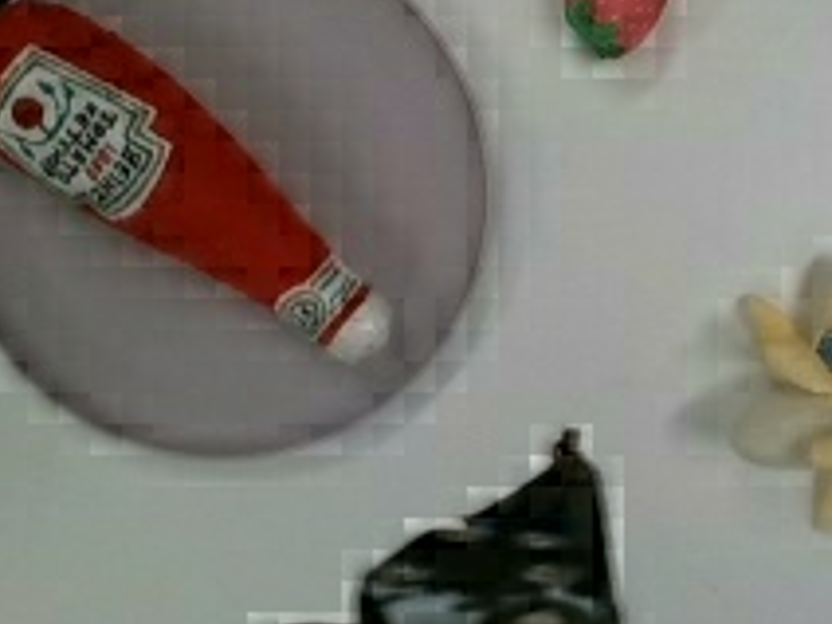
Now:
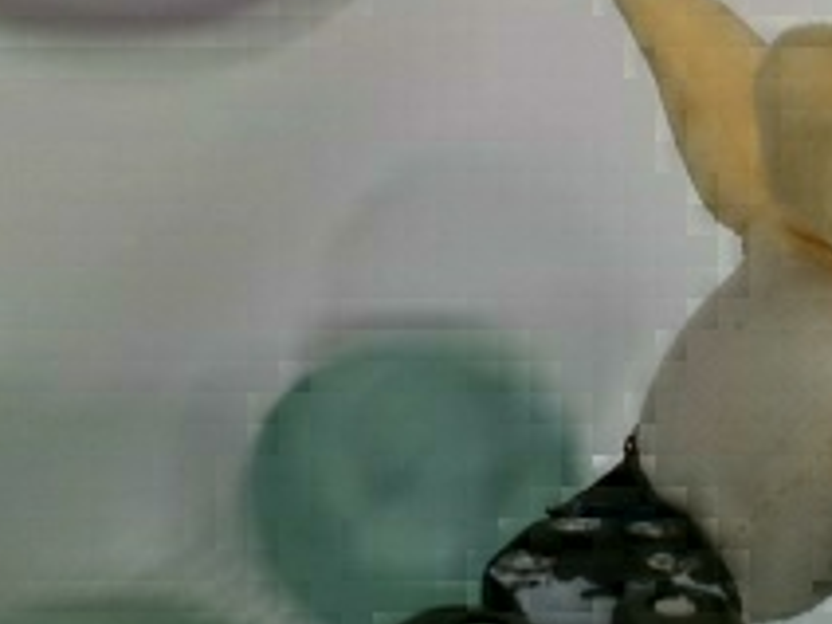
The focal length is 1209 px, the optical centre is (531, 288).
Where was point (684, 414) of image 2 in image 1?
moved
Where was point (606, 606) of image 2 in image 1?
on the gripper
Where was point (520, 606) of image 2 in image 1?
on the gripper
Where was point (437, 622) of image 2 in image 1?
on the gripper
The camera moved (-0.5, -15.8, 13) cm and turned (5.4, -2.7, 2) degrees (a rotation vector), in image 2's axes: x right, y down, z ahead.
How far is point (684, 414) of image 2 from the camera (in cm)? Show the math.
In image 1: it moved, so can't triangulate
Depth by eye ≈ 15.8 cm
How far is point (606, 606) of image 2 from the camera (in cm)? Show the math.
In image 1: it moves with the camera, so can't triangulate
Depth by eye ≈ 11.6 cm
